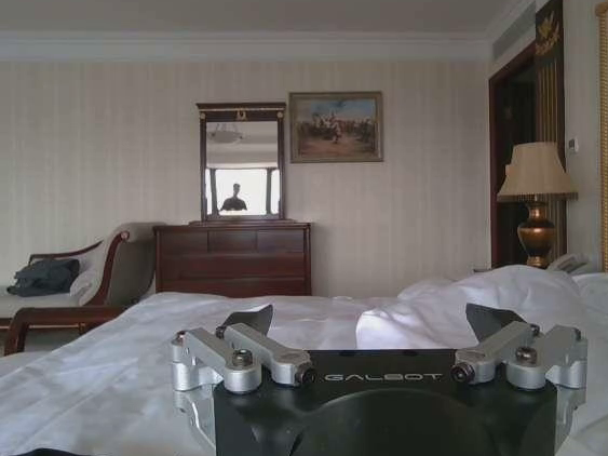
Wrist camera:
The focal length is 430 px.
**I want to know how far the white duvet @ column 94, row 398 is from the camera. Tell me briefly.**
Around 2.4 ft.

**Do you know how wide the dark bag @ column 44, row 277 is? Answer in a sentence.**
My estimate is 0.8 ft.

